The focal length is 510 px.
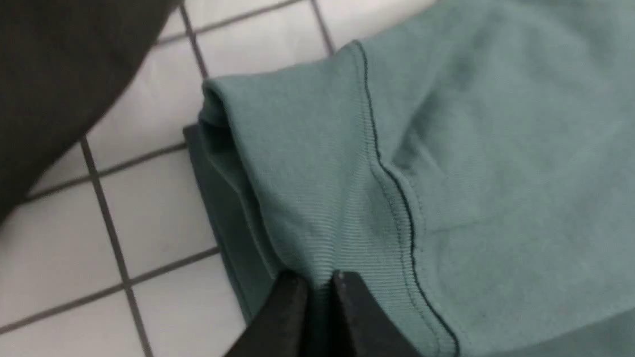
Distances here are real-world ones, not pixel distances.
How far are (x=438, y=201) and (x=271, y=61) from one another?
0.248ft

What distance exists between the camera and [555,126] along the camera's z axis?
0.165 metres

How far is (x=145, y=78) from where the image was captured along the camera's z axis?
6.87 inches

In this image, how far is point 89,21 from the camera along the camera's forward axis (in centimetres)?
14.4

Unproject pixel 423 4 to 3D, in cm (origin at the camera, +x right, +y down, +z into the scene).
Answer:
(3.9, -6.4, 18.9)

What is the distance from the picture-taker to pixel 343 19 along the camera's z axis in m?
0.184

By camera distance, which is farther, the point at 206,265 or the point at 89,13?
the point at 206,265

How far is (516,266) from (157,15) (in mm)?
135

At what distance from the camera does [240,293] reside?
0.161 m

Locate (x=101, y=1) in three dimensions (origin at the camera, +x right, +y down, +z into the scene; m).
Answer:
(-0.061, -0.050, 0.143)

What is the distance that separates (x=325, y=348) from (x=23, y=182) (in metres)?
0.103

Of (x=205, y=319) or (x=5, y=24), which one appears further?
(x=205, y=319)

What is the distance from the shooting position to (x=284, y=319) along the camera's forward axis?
0.091 m

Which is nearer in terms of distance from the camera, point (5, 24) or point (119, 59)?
point (5, 24)

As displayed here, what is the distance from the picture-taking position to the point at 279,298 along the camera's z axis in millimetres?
99

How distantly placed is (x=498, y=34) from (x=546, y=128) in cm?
3.6

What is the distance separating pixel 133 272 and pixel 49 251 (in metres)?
0.027

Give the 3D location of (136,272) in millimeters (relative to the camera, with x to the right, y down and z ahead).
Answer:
(-57, 30, 160)

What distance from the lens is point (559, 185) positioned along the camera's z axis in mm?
161

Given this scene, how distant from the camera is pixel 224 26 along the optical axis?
18.0 cm
